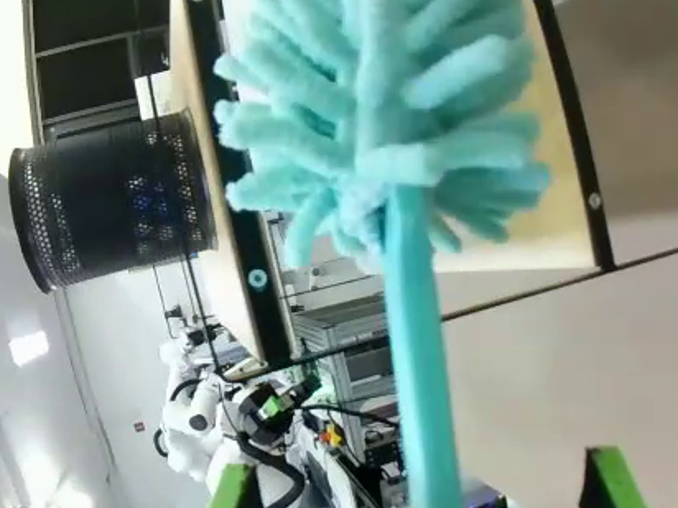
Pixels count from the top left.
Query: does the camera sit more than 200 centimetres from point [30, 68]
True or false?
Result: True
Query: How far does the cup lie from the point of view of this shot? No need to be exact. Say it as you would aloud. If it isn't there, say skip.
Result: Thirty centimetres
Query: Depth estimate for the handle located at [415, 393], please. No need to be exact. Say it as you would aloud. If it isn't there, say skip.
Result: Thirteen centimetres
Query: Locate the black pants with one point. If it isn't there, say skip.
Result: skip
